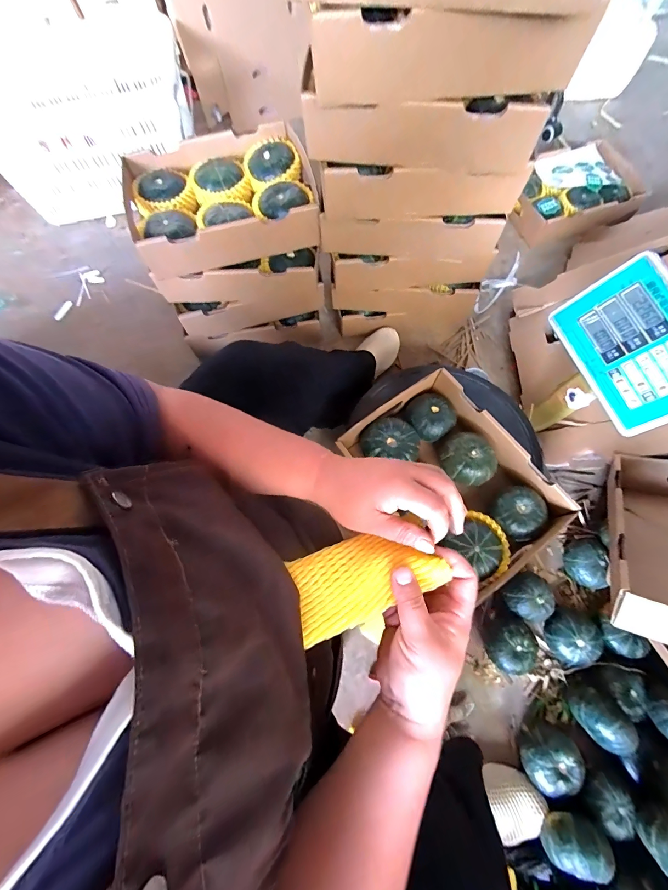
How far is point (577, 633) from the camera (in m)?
0.629
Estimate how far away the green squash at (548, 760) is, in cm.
59.6
